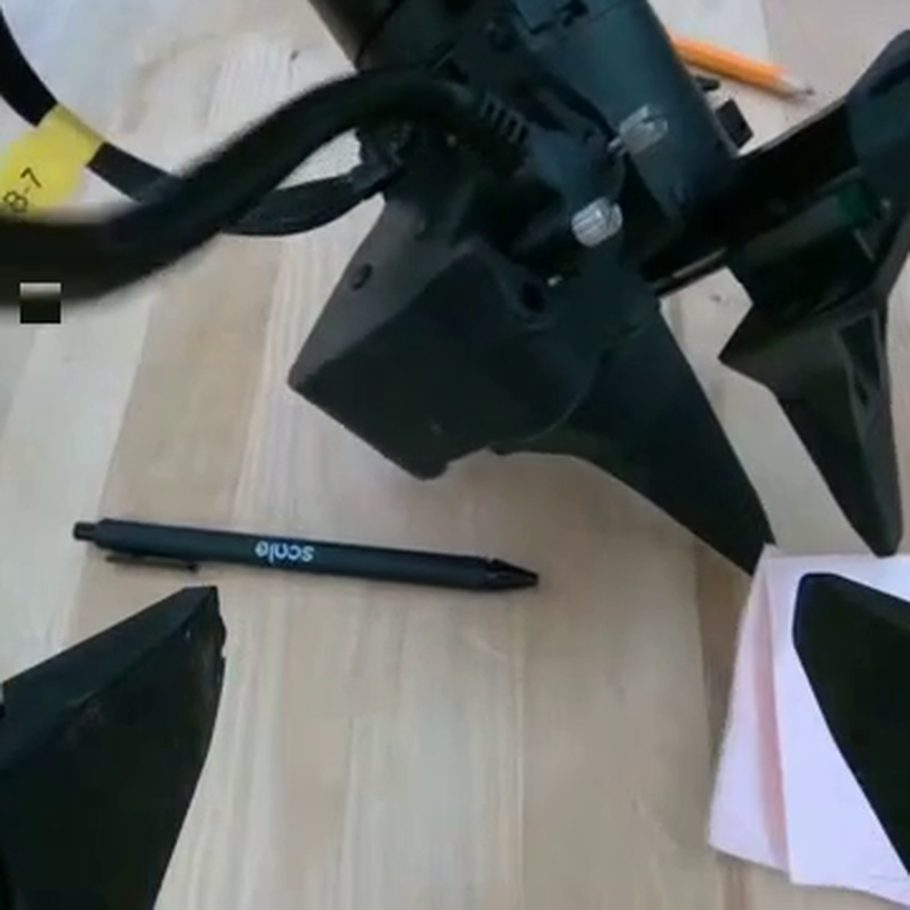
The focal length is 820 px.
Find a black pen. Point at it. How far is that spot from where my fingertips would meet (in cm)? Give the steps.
Where the fingertips would meet: at (507, 606), depth ≈ 11.0 cm
Black pen: at (299, 549), depth ≈ 24.2 cm
Ahead = object depth − fingertip depth = 24.2 − 11.0 = 13.2 cm
Right of the fingertips ≈ -4.9 cm
Down from the fingertips ≈ 0.6 cm
Straight-line distance = √(ahead² + right² + down²) = √(13.2² + (-4.9)² + 0.6²) = 14.1 cm
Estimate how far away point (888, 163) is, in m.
0.127
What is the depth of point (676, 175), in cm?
16.5
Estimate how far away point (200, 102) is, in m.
0.363
